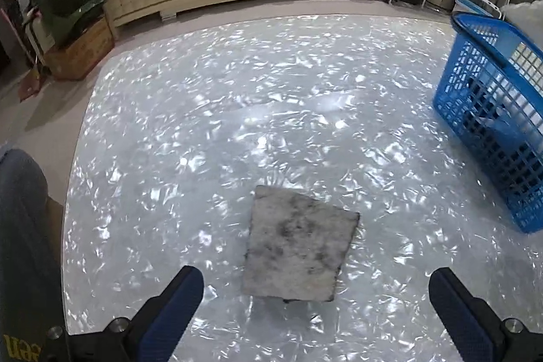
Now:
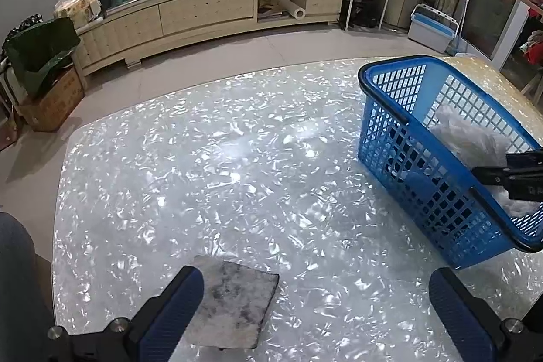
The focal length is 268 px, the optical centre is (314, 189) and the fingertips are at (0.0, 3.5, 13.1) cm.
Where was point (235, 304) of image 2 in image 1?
[308, 244]
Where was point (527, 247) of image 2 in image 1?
out of view
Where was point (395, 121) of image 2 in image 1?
[488, 66]
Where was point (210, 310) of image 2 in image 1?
[274, 251]
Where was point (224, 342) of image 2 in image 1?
[292, 292]
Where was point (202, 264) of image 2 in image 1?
[266, 194]
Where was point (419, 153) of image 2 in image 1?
[503, 103]
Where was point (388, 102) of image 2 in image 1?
[485, 44]
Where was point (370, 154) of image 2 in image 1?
[449, 103]
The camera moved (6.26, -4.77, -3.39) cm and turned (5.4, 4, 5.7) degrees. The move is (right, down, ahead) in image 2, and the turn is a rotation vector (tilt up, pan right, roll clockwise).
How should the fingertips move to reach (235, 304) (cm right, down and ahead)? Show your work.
Match in image 1: (308, 244)
Lens distortion: too large to triangulate
Depth by eye ≈ 23.2 cm
Right of the camera ≈ -7.6 cm
Down from the camera ≈ 11.0 cm
Offset = (right, down, depth) - fingertips = (-7.6, 11.0, 23.2) - (0.0, 3.5, 13.1) = (-7.6, 7.5, 10.1) cm
Would the fingertips close on that exact spot? no
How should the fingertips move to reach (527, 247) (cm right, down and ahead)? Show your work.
Match in image 1: out of view, so can't triangulate
Depth by eye ≈ 16.9 cm
Right of the camera ≈ 18.1 cm
Down from the camera ≈ 4.9 cm
Offset = (right, down, depth) - fingertips = (18.1, 4.9, 16.9) - (0.0, 3.5, 13.1) = (18.1, 1.4, 3.8) cm
Would the fingertips close on that exact spot? no
